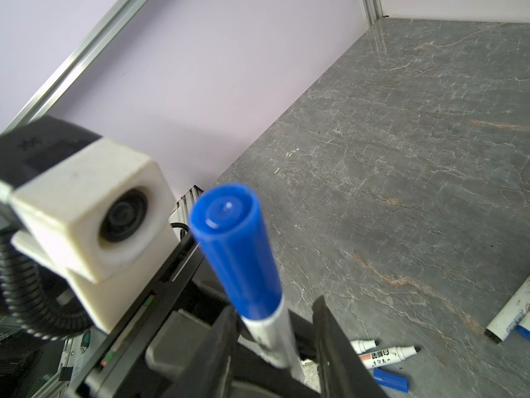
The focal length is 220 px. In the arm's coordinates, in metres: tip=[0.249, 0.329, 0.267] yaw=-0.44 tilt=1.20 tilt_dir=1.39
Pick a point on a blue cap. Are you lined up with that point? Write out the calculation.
Blue cap: pixel (387, 379)
Going straight down, the gripper lands at: (291, 324)
Gap right in the image ≈ -0.005 m (as if seen from straight overhead; perspective puts the point's pixel right of the landing spot)
Gap up in the image ≈ -0.022 m
Image right, in the arm's axes = (cos(yaw), sin(yaw)) = (cos(-0.44), sin(-0.44)) = (0.905, -0.426)
Image up, in the arm's axes = (-sin(yaw), cos(yaw)) = (0.426, 0.905)
Move = gap right × image right + gap up × image up = -0.005 × (0.905, -0.426) + (-0.022) × (0.426, 0.905) = (-0.014, -0.018) m
Goal = tip + move = (0.249, 0.329) + (-0.014, -0.018) = (0.235, 0.311) m
Length of the move = √((-0.014)² + (-0.018)²) = 0.023 m
Lined up (within 0.02 m)? 0.023 ≥ 0.02, so no
